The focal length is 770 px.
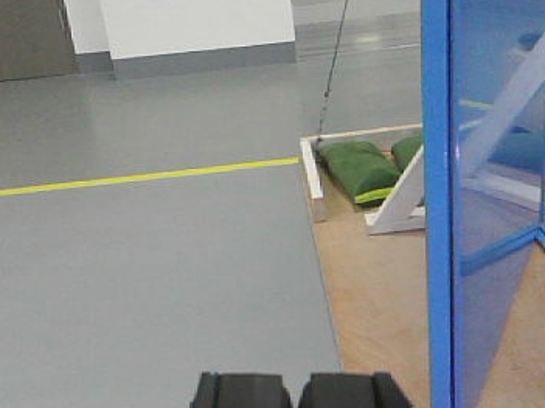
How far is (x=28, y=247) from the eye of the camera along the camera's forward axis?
2.386m

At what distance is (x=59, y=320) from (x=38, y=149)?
4.821 feet

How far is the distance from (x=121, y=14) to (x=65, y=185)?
1527 mm

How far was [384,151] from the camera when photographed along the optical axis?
8.944 ft

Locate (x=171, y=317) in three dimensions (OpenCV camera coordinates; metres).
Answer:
(-0.253, 0.285, 1.917)

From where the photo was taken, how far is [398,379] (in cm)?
156.7

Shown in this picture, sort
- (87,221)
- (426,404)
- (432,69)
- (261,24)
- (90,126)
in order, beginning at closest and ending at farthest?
(432,69) → (426,404) → (87,221) → (90,126) → (261,24)

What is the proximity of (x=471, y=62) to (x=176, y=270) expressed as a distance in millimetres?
1289

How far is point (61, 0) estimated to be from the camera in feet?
14.016

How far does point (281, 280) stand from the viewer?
79.68 inches

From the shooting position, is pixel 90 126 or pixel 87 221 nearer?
pixel 87 221

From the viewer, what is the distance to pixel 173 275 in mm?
2117

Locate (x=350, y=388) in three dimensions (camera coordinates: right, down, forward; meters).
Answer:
(0.011, 0.027, 0.112)

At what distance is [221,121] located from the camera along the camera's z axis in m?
3.342

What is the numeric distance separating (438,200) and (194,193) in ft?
5.527

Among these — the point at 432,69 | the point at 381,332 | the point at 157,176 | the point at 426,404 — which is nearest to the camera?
the point at 432,69

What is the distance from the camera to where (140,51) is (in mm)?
4143

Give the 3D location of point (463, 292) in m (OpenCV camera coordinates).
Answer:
(0.289, 0.134, 1.147)

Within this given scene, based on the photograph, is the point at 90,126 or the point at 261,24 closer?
the point at 90,126

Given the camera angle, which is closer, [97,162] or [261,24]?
[97,162]

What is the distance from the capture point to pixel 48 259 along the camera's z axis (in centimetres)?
229.2

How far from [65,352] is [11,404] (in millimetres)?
193

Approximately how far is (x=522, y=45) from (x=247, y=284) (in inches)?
37.14
